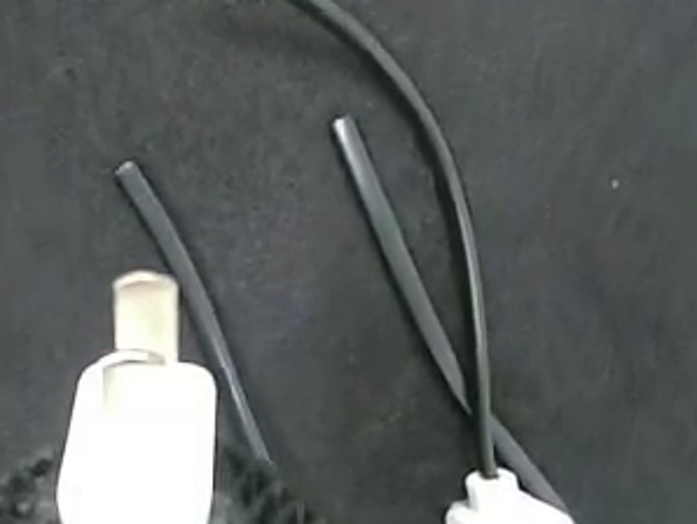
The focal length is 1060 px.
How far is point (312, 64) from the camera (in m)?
0.208
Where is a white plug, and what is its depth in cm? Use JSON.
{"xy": [136, 452], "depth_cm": 12.0}
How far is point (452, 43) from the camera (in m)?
0.214
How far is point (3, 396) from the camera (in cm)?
20.5
